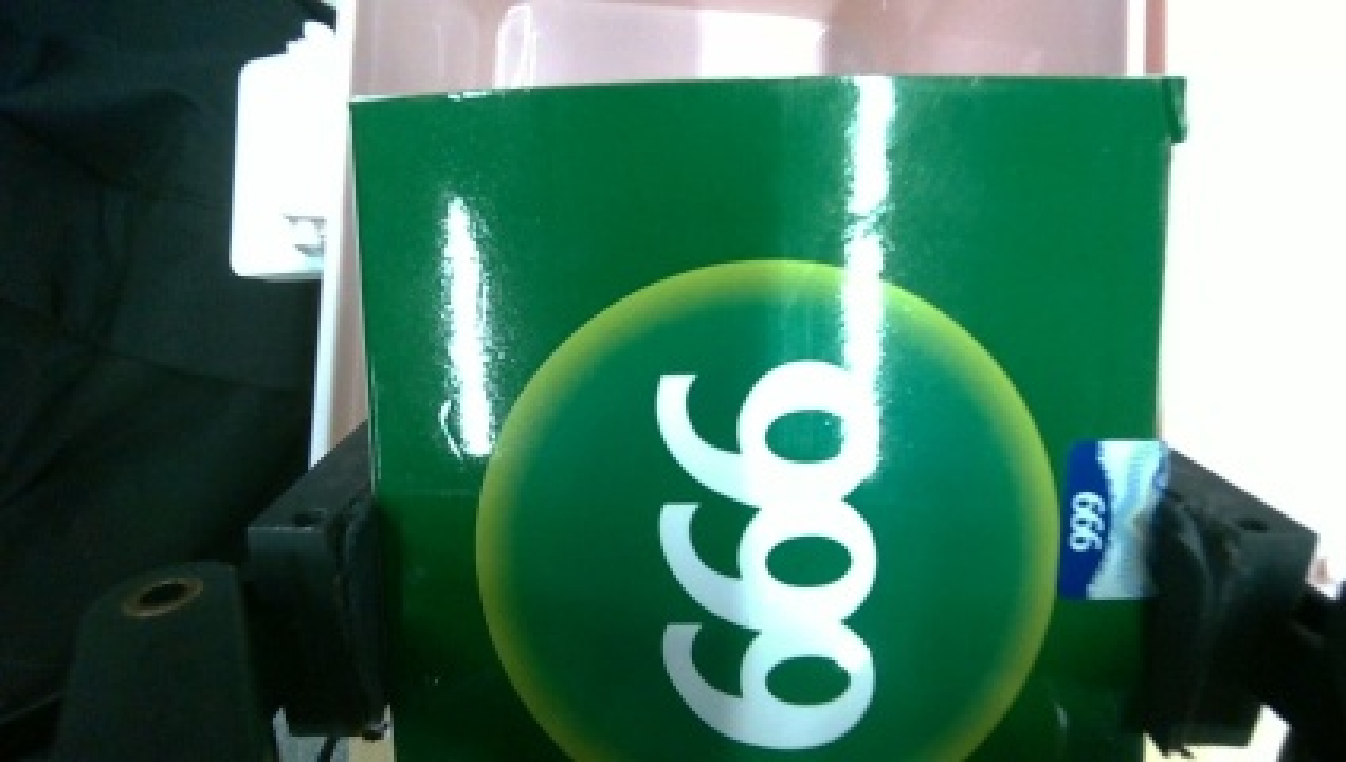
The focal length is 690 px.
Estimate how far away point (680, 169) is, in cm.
6.3
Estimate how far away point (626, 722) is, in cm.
7.2
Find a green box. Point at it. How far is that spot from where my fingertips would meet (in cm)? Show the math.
Where the fingertips would meet: at (726, 420), depth ~ 11.2 cm
Green box: at (763, 306), depth ~ 6.5 cm
Ahead = object depth - fingertip depth = 6.5 - 11.2 = -4.7 cm
Right of the fingertips ~ 0.0 cm
Down from the fingertips ~ -1.3 cm
Straight-line distance = sqrt(ahead**2 + right**2 + down**2) = sqrt((-4.7)**2 + 0.0**2 + (-1.3)**2) = 4.9 cm
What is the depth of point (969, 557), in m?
0.07
